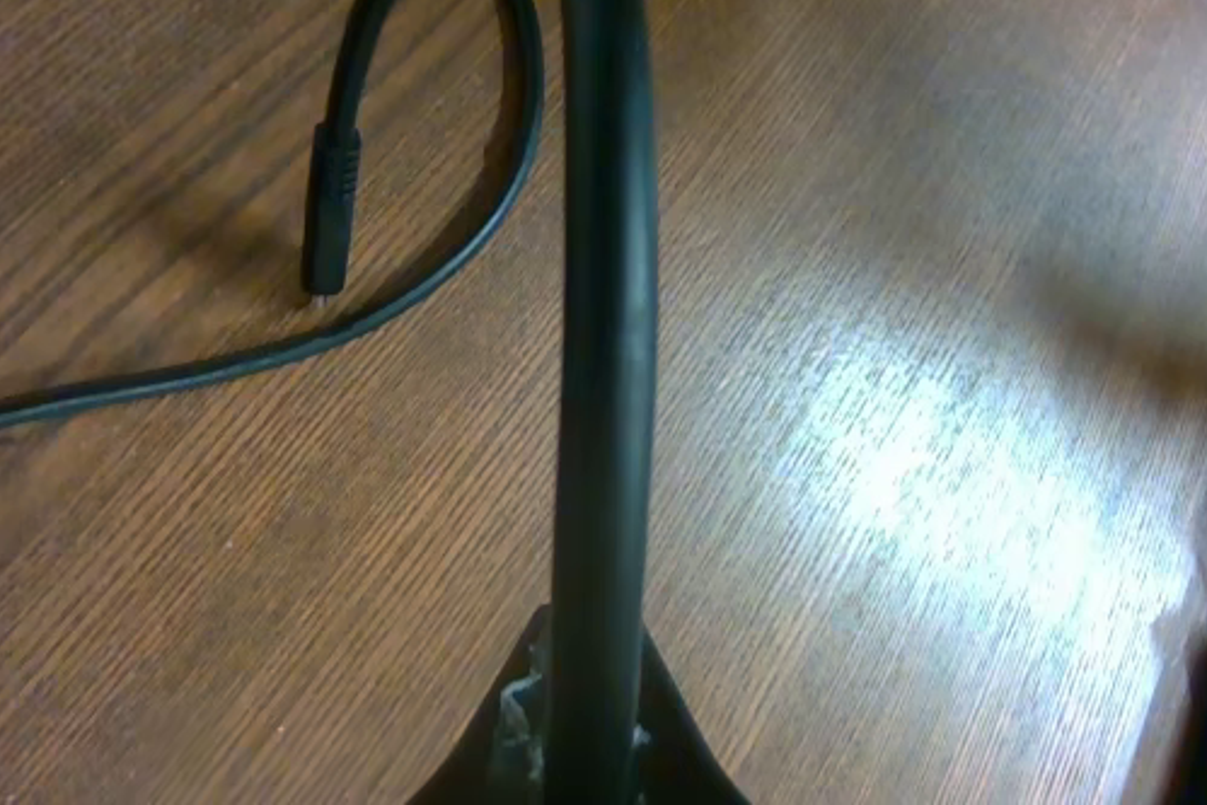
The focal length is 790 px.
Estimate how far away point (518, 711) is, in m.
0.07
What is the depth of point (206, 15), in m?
0.19
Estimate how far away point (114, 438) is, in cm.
16.7
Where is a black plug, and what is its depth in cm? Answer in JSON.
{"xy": [335, 155], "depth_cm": 18.6}
